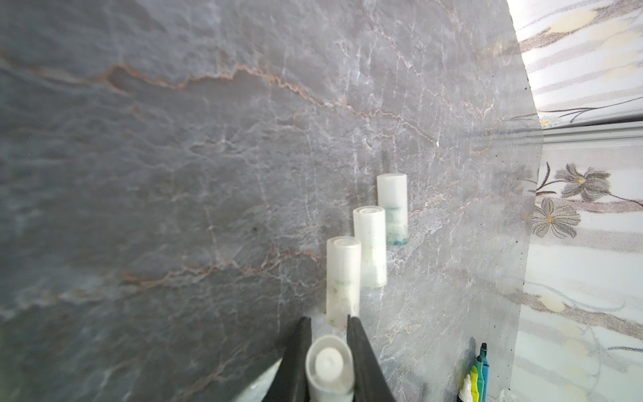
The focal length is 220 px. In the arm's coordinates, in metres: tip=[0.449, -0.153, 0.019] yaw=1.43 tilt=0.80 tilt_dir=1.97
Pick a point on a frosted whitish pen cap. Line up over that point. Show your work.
Frosted whitish pen cap: at (329, 356)
Going straight down, the gripper lands at: (312, 317)
Error right in the image ≈ -0.015 m (measured in the arm's xy plane; from this camera angle, the point appears right of the landing spot)
Error up in the image ≈ 0.007 m (measured in the arm's xy plane; from this camera angle, the point appears below the landing spot)
Image right, in the arm's axes = (cos(yaw), sin(yaw)) = (cos(1.43), sin(1.43)) = (0.140, 0.990)
Image up, in the arm's axes = (-sin(yaw), cos(yaw)) = (-0.990, 0.140)
Move = error right × image right + error up × image up = -0.015 × (0.140, 0.990) + 0.007 × (-0.990, 0.140) = (-0.009, -0.014) m
New position = tip + move = (0.449, -0.153) + (-0.009, -0.014) = (0.440, -0.167) m
Distance to move = √((-0.009)² + (-0.014)²) = 0.017 m
Lined up before moving (within 0.02 m)? 0.017 < 0.02, so yes
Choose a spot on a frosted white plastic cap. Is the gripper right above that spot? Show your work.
Frosted white plastic cap: at (369, 216)
Going straight down, the gripper lands at: (312, 317)
Error right in the image ≈ 0.025 m
Error up in the image ≈ 0.042 m
Image right, in the arm's axes = (cos(yaw), sin(yaw)) = (cos(1.43), sin(1.43)) = (0.140, 0.990)
Image up, in the arm's axes = (-sin(yaw), cos(yaw)) = (-0.990, 0.140)
Move = error right × image right + error up × image up = 0.025 × (0.140, 0.990) + 0.042 × (-0.990, 0.140) = (-0.038, 0.031) m
New position = tip + move = (0.449, -0.153) + (-0.038, 0.031) = (0.411, -0.122) m
Distance to move = √((-0.038)² + 0.031²) = 0.049 m
Lined up (within 0.02 m)? 0.049 ≥ 0.02, so no
